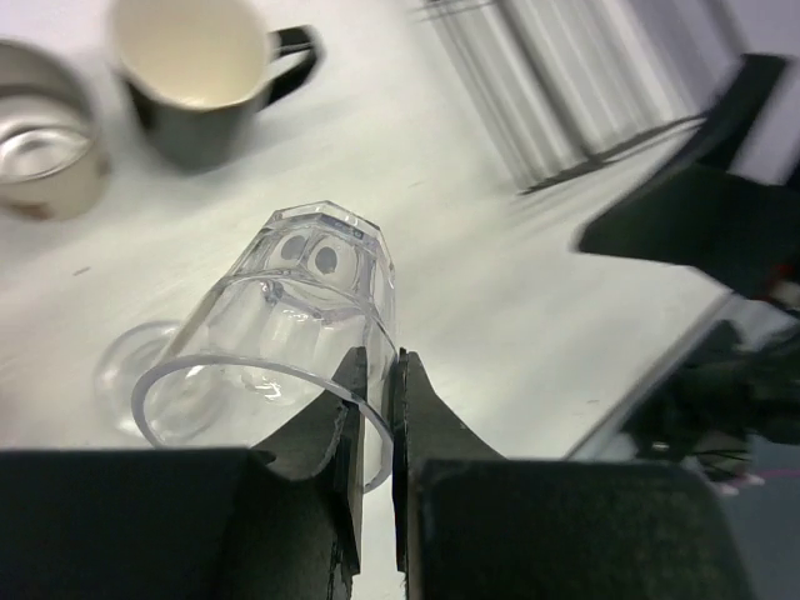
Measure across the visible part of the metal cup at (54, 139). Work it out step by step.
Actual size: about 9.3 cm
Edge pixels: (54, 219), (55, 58)
Apparent size = sqrt((55 - 54)^2 + (219 - 58)^2) = 161 px
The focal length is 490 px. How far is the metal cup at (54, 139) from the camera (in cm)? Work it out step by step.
Distance from the camera = focal length * actual size / apparent size = 490 * 9.3 / 161 = 28.3 cm
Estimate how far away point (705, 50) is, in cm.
58.9
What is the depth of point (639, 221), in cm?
22.4
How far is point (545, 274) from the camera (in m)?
0.462
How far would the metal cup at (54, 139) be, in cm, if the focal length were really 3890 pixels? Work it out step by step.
Distance from the camera = focal length * actual size / apparent size = 3890 * 9.3 / 161 = 224.7 cm
